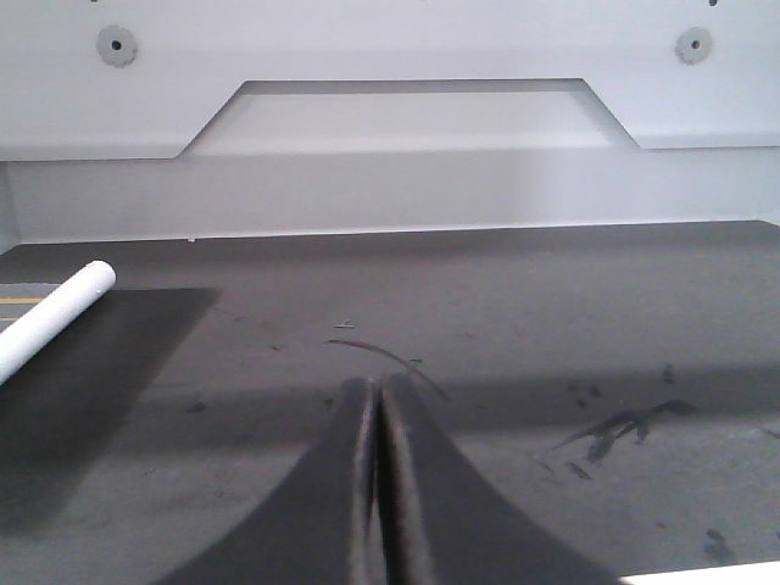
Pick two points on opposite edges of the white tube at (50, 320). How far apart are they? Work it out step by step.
Physical size ≈ 3.2 cm
Edges: (37, 305), (60, 330)
Size in the image = √((60 - 37)² + (330 - 305)²) = 34 px
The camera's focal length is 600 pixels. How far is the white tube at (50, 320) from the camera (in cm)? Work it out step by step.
Distance from the camera = focal length × physical size / size in the image = 600 × 3.2 / 34 = 56.5 cm
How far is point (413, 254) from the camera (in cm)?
87.7
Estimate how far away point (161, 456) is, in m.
0.42
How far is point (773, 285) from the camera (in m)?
0.74
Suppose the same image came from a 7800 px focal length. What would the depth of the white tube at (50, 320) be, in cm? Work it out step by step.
Distance from the camera = focal length × physical size / size in the image = 7800 × 3.2 / 34 = 734.1 cm
